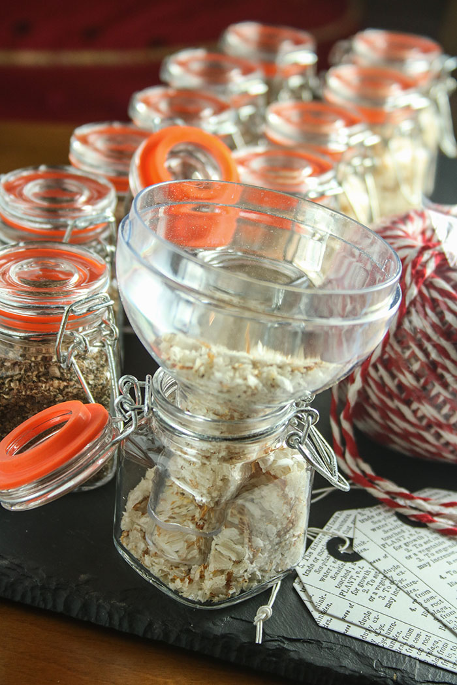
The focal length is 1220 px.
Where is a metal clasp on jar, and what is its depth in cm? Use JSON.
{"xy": [83, 342], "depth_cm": 33.2}
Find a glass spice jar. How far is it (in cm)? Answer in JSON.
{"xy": [210, 501], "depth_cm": 30.8}
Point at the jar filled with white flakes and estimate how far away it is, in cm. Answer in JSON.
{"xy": [391, 129], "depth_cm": 55.0}
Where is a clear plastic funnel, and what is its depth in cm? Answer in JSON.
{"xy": [252, 291], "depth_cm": 28.3}
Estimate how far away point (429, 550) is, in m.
0.349
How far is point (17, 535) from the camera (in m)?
0.334
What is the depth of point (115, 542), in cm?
33.3
